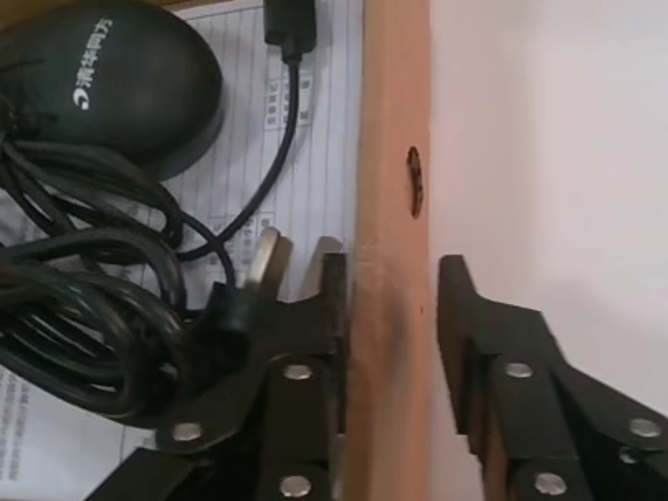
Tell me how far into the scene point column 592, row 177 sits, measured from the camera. ~7.9 in.
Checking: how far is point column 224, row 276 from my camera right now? ~9.0 in.
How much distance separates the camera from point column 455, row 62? ~8.7 in.
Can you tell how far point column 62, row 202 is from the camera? ~9.0 in.
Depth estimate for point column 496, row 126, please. ~8.4 in.
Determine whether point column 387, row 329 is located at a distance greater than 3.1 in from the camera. Yes.
